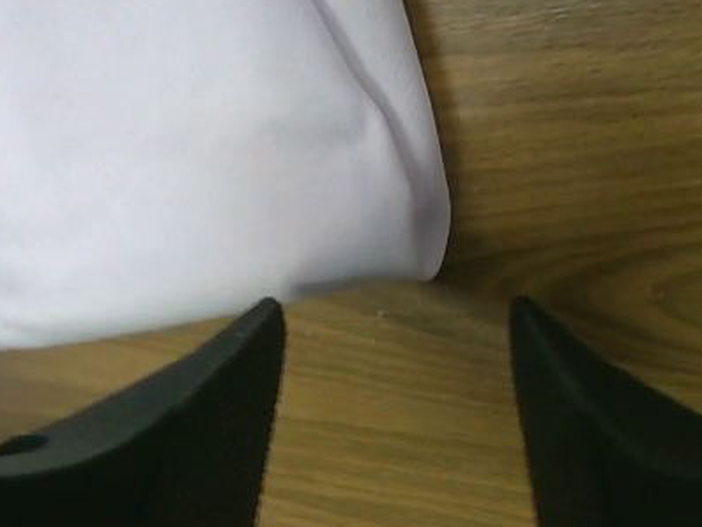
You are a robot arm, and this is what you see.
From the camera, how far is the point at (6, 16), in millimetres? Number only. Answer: 167
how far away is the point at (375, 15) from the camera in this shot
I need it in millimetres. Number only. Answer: 130
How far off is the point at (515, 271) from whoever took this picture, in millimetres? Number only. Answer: 145
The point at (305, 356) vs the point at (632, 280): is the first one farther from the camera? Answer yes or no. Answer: Yes
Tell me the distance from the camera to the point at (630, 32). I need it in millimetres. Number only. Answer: 113
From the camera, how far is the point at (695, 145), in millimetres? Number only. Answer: 116
